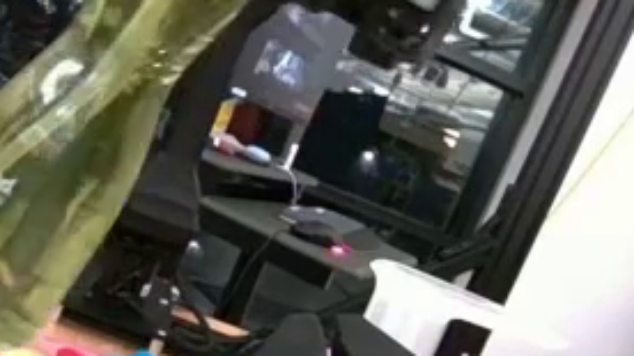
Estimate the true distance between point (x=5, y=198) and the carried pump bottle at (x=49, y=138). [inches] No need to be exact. Around 1 inch, point to point.
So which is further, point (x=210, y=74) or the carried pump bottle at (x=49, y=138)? It would be point (x=210, y=74).
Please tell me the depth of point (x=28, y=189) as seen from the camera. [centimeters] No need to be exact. Looks like 23 centimeters.
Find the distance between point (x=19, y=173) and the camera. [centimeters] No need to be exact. Roughly 23 centimeters from the viewpoint.
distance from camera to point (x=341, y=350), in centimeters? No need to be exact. It's about 9 centimeters away.
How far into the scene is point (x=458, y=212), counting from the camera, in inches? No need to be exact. Roughly 131 inches.
